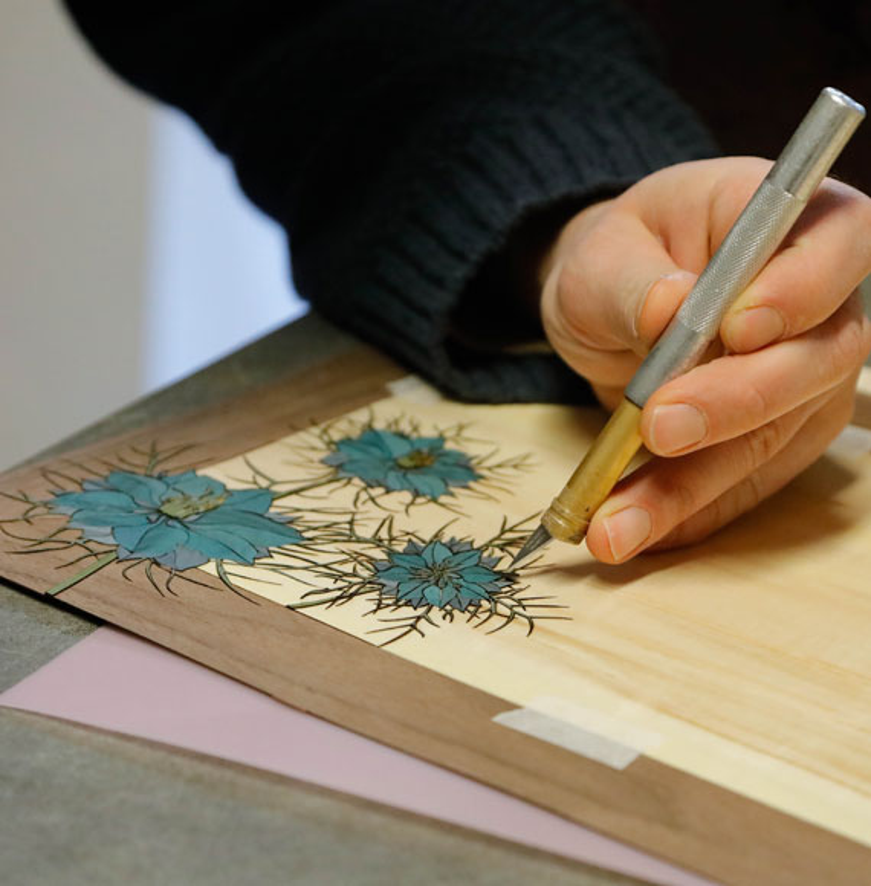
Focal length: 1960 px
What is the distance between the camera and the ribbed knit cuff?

approx. 56.2 cm

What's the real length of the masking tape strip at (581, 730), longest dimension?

approx. 3.1 cm

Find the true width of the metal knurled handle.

approx. 1.0 cm

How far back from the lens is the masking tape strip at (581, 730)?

approx. 38.3 cm

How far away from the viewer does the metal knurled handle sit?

approx. 42.9 cm

